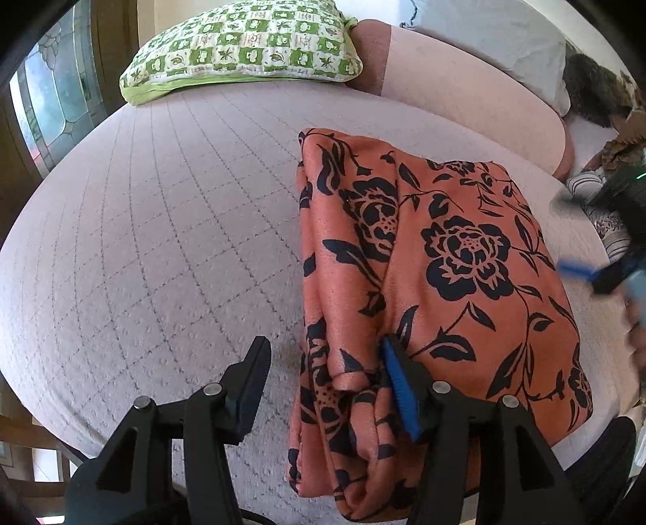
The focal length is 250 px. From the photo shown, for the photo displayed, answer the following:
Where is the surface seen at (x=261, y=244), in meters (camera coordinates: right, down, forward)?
(-0.039, -0.020, 0.156)

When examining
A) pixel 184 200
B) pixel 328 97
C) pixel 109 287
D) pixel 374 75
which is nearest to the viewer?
pixel 109 287

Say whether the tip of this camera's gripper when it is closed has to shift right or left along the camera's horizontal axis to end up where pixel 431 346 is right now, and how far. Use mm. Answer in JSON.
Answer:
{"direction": "right", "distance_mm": 49}

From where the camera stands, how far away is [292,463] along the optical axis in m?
0.09

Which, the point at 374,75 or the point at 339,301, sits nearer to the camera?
the point at 339,301

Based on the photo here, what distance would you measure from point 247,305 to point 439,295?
102mm

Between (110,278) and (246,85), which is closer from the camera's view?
(110,278)

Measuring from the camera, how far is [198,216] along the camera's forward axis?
16.4cm

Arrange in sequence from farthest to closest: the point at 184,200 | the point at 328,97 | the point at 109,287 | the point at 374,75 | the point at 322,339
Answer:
the point at 374,75
the point at 328,97
the point at 184,200
the point at 109,287
the point at 322,339

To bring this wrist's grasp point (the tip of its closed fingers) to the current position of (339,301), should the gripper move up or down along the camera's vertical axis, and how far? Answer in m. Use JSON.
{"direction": "up", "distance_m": 0.025}

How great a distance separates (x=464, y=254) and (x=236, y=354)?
0.14m

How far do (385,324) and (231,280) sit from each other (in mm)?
89

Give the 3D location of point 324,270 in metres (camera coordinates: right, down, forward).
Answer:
(0.001, -0.003, 0.109)

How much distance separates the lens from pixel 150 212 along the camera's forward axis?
0.532ft

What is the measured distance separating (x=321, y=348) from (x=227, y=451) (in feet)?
0.23

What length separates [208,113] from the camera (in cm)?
27.9

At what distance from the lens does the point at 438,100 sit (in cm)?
43.2

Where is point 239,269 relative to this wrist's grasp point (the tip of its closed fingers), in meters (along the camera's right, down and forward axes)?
(-0.049, -0.039, 0.013)

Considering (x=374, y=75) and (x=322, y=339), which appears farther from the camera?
(x=374, y=75)

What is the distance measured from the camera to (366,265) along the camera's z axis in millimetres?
115

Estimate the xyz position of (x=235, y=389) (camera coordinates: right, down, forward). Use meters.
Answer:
(-0.029, 0.038, 0.073)

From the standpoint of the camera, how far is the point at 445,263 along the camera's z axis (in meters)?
0.12

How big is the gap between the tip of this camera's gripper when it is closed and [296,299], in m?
0.03

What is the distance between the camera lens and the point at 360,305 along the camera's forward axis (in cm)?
10.1

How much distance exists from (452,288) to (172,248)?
173 millimetres

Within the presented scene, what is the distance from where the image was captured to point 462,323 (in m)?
0.10

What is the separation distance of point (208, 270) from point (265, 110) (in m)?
0.28
